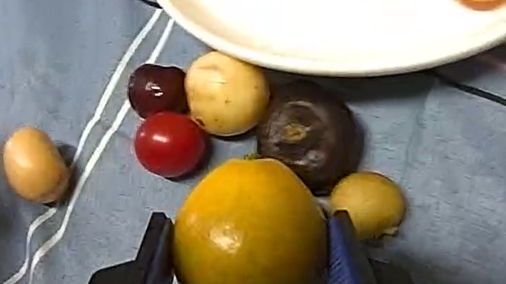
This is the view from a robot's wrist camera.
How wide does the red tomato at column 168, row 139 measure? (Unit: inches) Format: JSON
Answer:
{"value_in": 1.3}
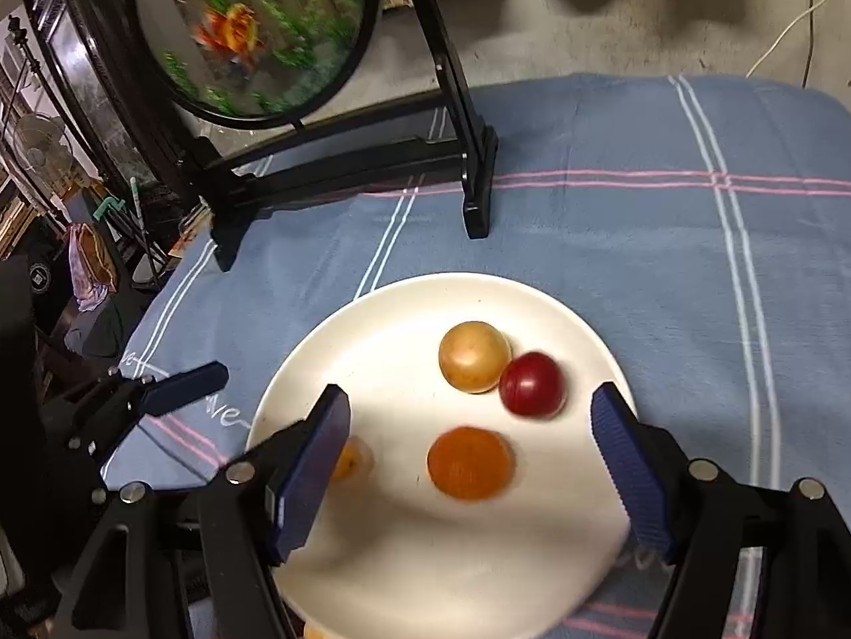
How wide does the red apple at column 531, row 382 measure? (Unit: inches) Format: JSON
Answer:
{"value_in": 1.5}
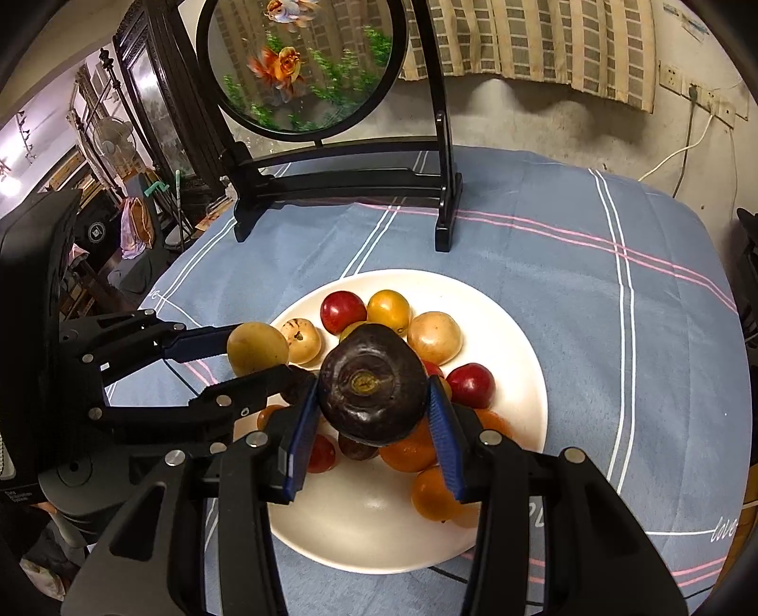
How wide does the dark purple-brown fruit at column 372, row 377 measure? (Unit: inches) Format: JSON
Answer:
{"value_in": 1.7}
